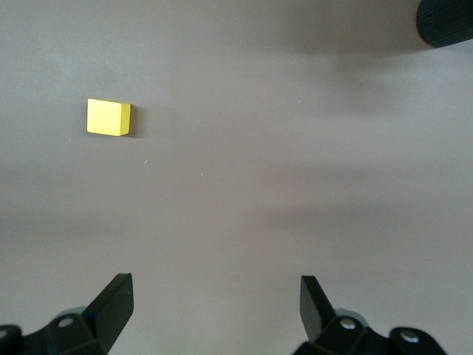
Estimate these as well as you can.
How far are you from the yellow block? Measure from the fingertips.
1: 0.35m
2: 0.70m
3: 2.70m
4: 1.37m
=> 1
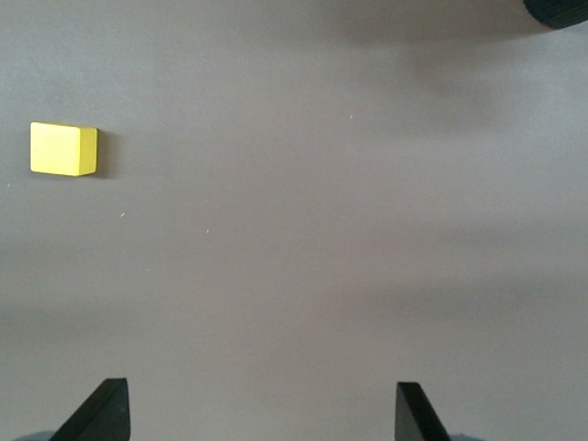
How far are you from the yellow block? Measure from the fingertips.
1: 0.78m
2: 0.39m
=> 2
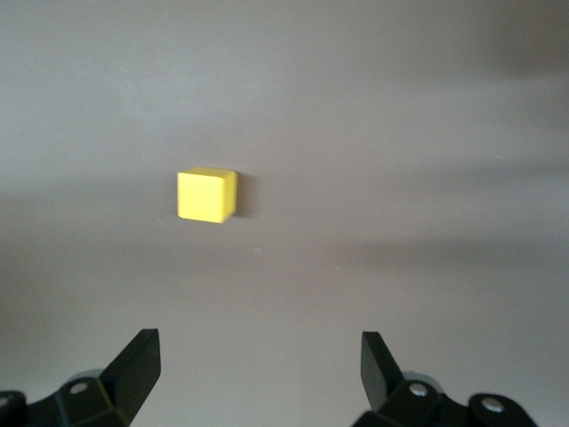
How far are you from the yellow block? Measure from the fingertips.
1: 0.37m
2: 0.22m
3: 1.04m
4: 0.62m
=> 2
